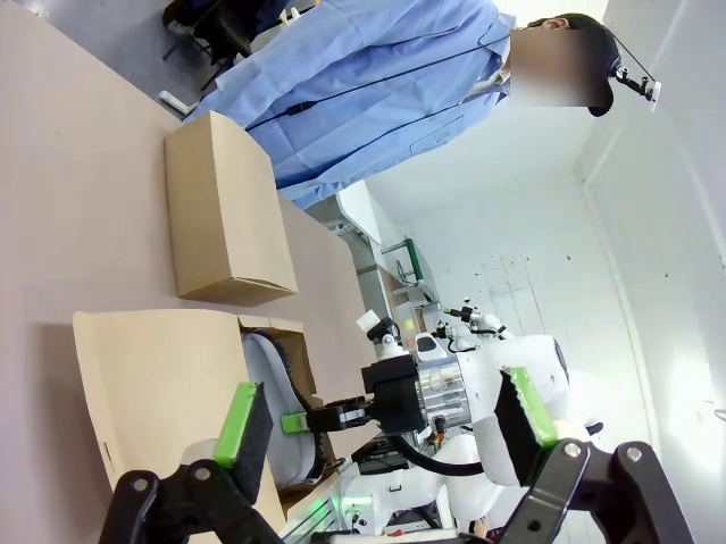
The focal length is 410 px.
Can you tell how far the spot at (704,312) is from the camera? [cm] 192.2
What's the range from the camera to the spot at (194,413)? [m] 0.331
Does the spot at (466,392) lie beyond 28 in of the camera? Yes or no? no
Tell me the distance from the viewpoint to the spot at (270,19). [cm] 174.5
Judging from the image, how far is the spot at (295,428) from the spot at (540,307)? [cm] 334.8
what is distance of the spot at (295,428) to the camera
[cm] 48.2
